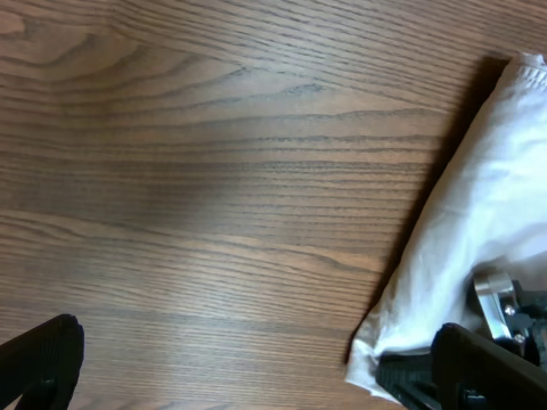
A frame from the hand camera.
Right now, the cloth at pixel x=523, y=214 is 10.4in from the gripper tips.
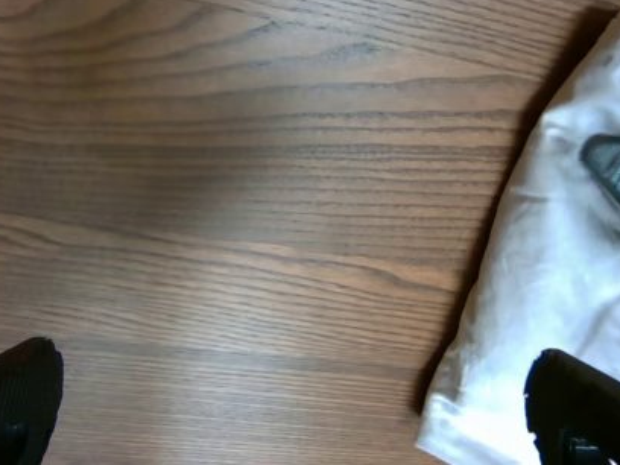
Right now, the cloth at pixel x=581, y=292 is 9.9in from the gripper tips.
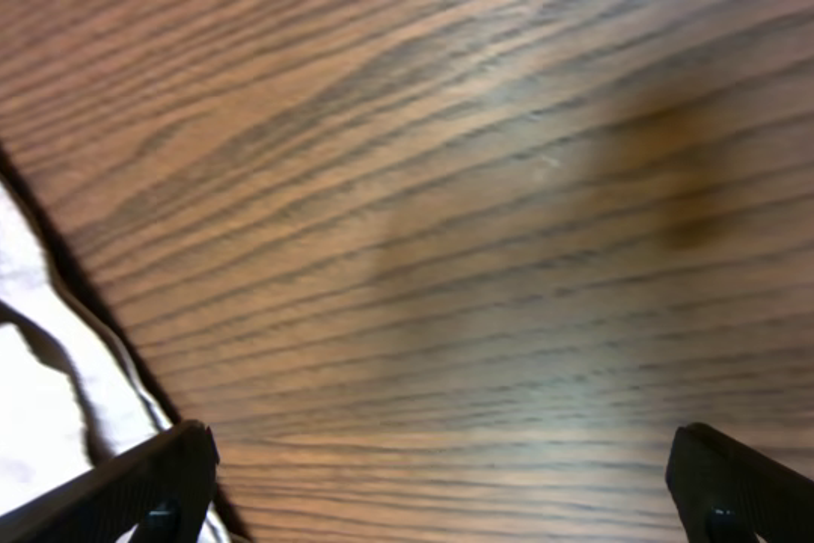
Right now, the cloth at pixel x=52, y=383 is 8.2in from the gripper tips.
